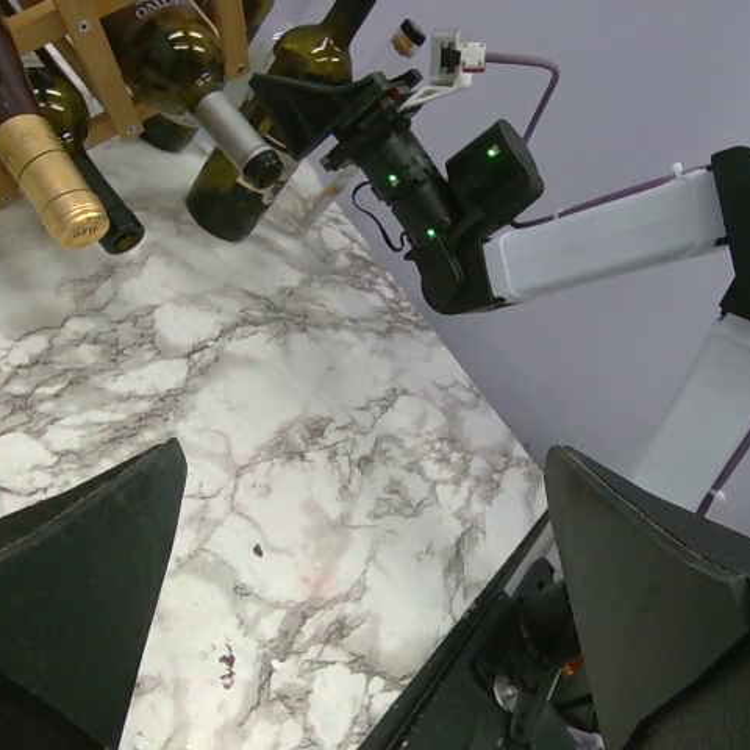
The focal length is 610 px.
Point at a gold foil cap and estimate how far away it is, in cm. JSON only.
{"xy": [27, 144], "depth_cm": 30.1}
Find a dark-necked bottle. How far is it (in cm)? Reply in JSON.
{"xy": [164, 132], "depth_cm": 63.6}
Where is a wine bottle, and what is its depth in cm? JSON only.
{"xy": [164, 46], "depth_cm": 42.0}
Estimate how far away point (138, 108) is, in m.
0.459
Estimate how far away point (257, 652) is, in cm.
38.0
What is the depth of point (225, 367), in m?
0.516
